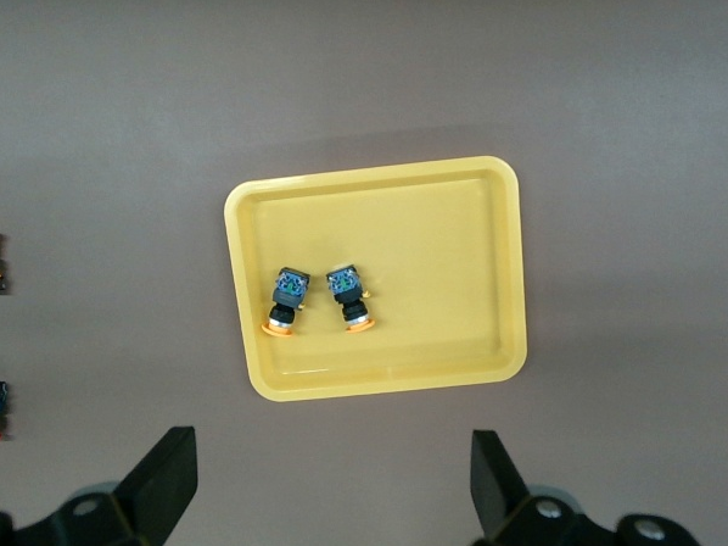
Prompt: Checking: how far is the spot at pixel 210,316 from my camera right now in centimetres? Roughly is fine. Use a full sentence.
Response: From the viewpoint of this photo, the spot at pixel 210,316 is 59 centimetres away.

Prompt: If I'm looking through this camera, how far away is the spot at pixel 4,14 in centimetres? Roughly is fine. Use a full sentence.
Response: The spot at pixel 4,14 has a depth from the camera of 54 centimetres.

Prompt: Give the depth of the spot at pixel 24,501 relative to the camera. Report lengths in centimetres. Roughly is fine. Use a full sentence.
Response: The distance from the camera to the spot at pixel 24,501 is 64 centimetres.

